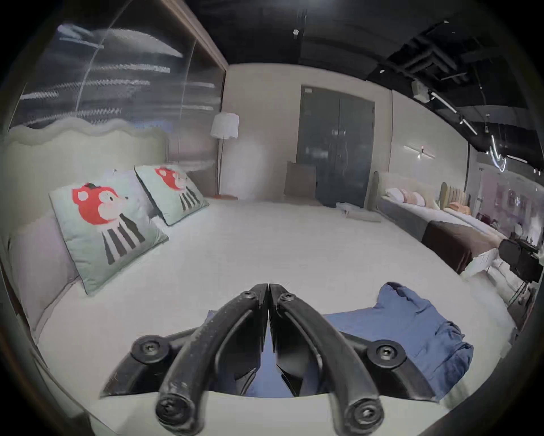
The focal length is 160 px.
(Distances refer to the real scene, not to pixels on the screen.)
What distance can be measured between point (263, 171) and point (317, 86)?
1895 mm

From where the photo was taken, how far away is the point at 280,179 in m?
2.744

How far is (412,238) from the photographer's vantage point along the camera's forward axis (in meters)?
0.795

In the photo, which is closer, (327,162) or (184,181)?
(184,181)

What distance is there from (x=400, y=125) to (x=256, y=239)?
367.8cm

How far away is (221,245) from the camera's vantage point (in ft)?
2.028

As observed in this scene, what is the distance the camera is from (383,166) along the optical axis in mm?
2589

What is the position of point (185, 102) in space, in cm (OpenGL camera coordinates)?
(-100.0, 133.0, -136.8)

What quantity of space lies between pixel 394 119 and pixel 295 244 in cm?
349.9

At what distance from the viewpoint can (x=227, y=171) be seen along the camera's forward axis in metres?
2.659

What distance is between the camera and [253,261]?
21.10 inches

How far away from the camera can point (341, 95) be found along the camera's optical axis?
219.8 cm

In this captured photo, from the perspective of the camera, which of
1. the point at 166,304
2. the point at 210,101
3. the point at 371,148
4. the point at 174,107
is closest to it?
the point at 166,304

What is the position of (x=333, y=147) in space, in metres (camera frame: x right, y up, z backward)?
(1.073, 1.241, -2.547)

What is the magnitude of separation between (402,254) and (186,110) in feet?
7.580

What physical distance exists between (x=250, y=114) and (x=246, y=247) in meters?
2.591

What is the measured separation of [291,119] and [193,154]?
5.573ft

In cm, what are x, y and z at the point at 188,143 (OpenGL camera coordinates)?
(-101.0, 90.0, -164.6)

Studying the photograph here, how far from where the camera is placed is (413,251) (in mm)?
633

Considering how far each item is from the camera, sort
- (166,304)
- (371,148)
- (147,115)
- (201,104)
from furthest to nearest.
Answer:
(371,148) → (201,104) → (147,115) → (166,304)

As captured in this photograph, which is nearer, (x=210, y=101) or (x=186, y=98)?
(x=186, y=98)

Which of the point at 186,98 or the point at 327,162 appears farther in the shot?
the point at 327,162

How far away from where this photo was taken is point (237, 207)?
1.090 metres
